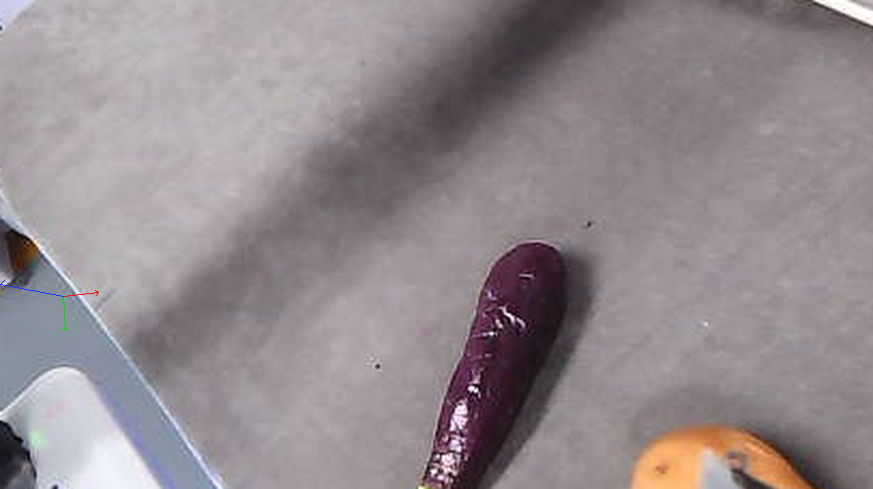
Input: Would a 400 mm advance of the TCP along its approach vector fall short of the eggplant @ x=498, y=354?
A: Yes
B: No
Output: B
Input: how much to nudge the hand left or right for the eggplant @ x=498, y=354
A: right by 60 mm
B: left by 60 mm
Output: A
